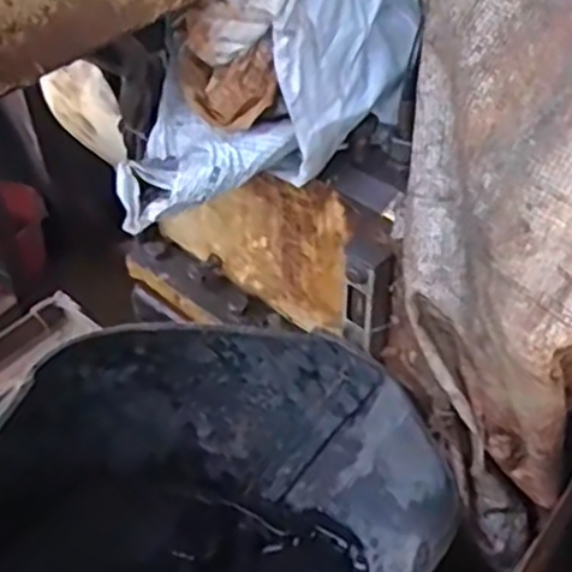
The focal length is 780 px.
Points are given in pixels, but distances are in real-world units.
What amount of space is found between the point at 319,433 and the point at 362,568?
0.372 ft

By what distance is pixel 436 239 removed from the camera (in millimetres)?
496

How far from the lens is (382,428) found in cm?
66.1

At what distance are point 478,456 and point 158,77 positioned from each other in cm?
39.3

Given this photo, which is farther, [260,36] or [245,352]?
[245,352]

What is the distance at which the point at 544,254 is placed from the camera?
395 mm

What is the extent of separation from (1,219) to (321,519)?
1.29 meters

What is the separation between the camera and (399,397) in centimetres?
65.1

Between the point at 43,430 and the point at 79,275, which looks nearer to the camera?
the point at 43,430

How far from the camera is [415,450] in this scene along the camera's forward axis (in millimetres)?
643

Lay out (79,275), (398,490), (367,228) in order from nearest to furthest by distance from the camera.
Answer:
(367,228), (398,490), (79,275)

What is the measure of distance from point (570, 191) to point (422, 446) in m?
0.31

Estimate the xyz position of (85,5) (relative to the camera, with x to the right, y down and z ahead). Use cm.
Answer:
(-10.9, -15.3, 42.6)

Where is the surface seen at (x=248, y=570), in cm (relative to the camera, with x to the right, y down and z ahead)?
(-3.0, 23.3, 66.6)

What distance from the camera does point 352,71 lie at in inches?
20.31

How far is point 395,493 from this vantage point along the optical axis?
0.66 metres

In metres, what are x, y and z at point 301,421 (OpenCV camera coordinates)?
(0.013, 0.115, 0.681)

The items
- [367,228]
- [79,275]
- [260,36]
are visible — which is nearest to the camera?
[260,36]

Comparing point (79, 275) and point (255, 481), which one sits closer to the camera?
point (255, 481)

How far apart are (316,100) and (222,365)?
24.3 centimetres

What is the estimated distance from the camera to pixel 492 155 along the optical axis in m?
0.41

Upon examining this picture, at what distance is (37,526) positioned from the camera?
2.303 ft

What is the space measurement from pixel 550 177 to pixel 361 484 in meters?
0.37
